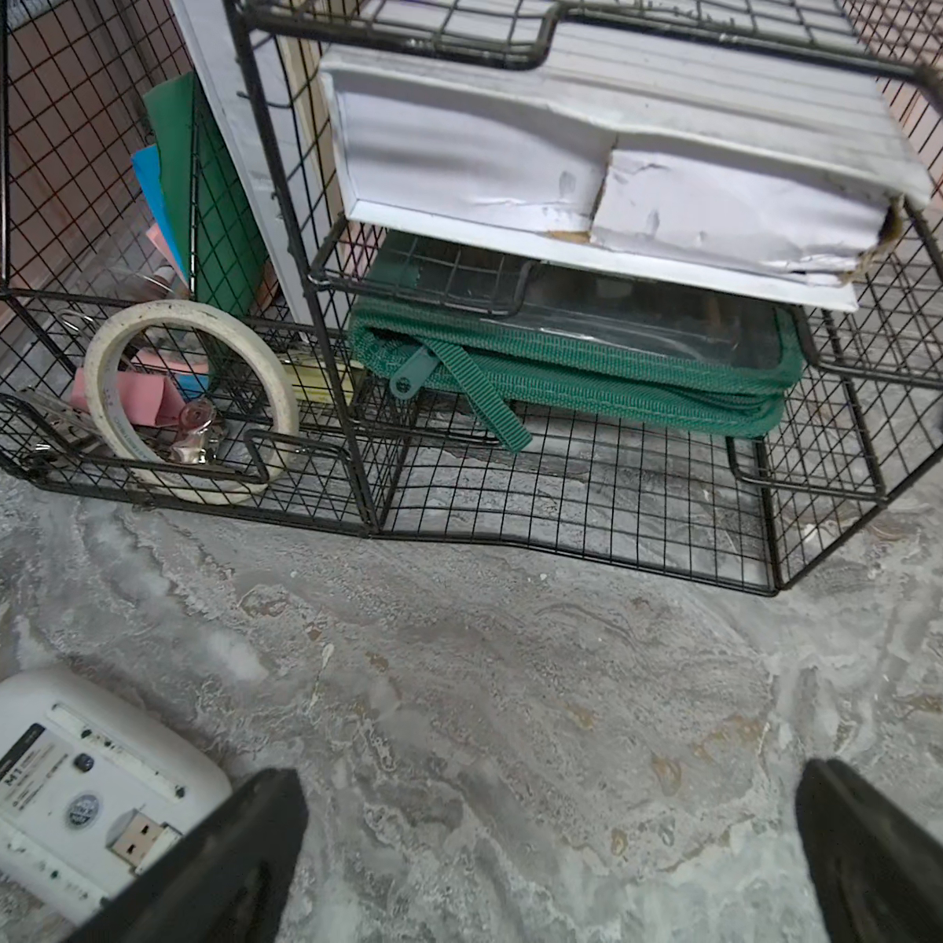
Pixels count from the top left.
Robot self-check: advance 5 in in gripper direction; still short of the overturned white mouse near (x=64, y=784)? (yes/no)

no

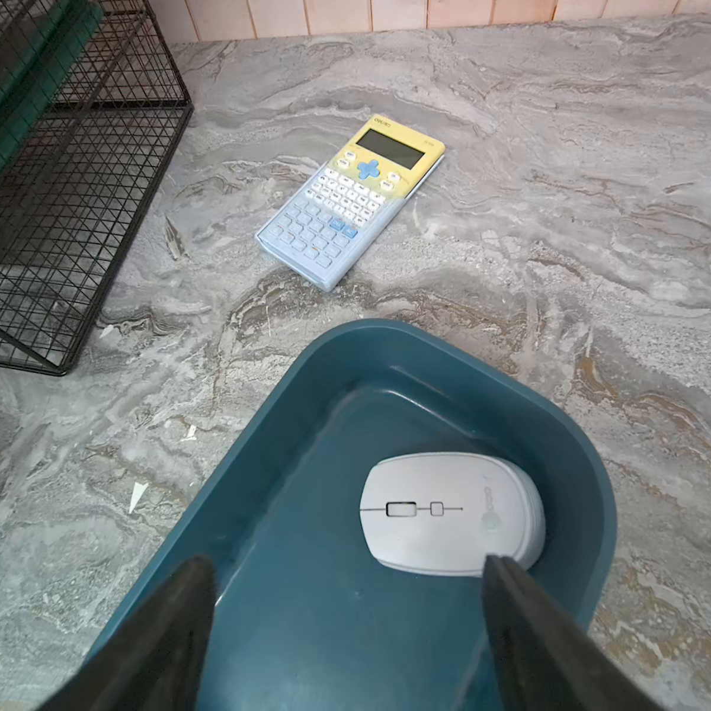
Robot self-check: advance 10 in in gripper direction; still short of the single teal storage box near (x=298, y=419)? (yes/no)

no

